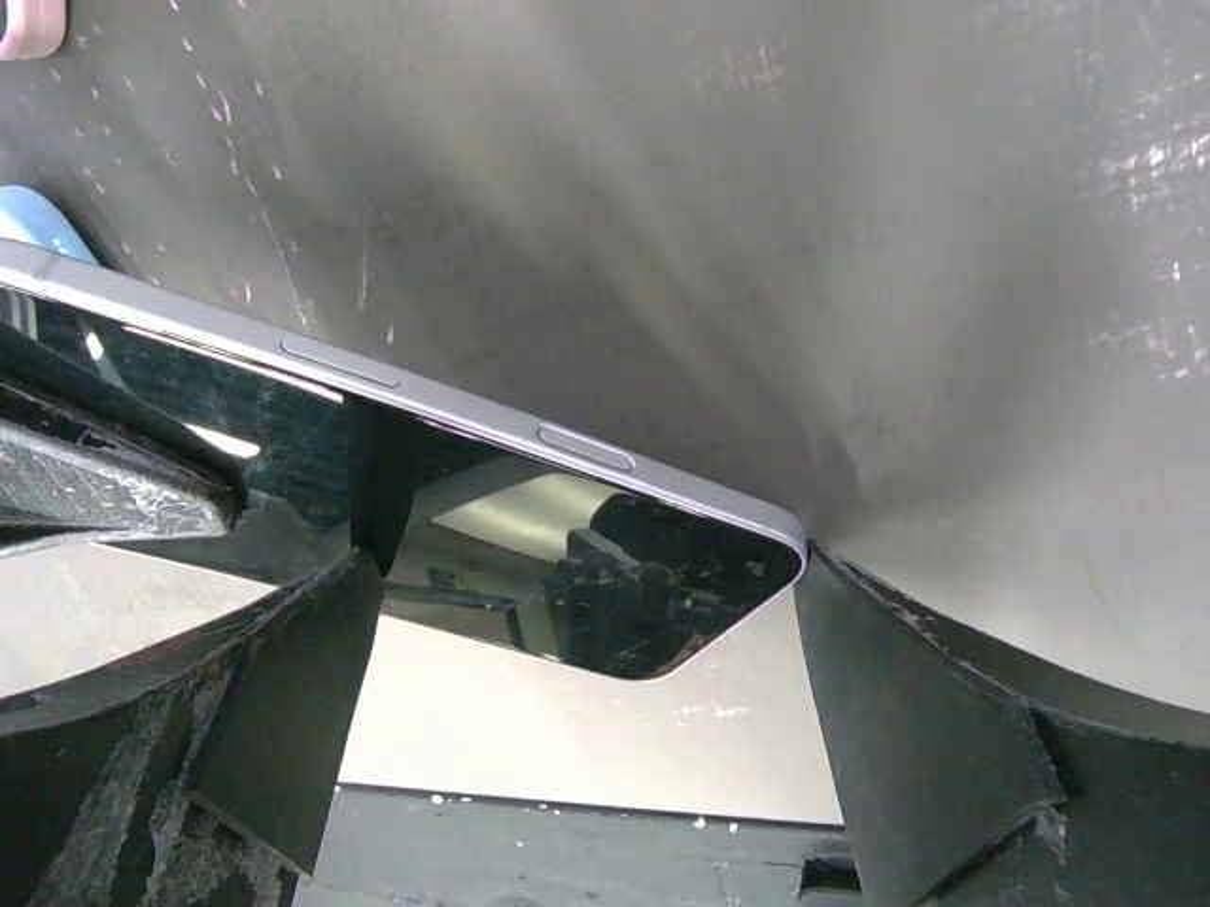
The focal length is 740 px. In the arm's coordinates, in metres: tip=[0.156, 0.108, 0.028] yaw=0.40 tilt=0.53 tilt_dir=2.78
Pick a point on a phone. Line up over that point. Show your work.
Phone: at (556, 547)
Going straight down, the gripper lands at: (586, 560)
Offset right in the picture ~ -0.001 m
Offset up in the picture ~ 0.011 m
Picture right, in the arm's axes = (cos(yaw), sin(yaw)) = (cos(0.40), sin(0.40)) = (0.921, 0.389)
Picture up, in the arm's axes = (-sin(yaw), cos(yaw)) = (-0.389, 0.921)
Move = offset right * picture right + offset up * picture up = -0.001 * (0.921, 0.389) + 0.011 * (-0.389, 0.921) = (-0.005, 0.010) m
Goal = tip + move = (0.156, 0.108) + (-0.005, 0.010) = (0.151, 0.118) m
Length of the move = sqrt((-0.005)**2 + 0.010**2) = 0.011 m
Already lined up (within 0.02 m)? 0.011 < 0.02, so yes
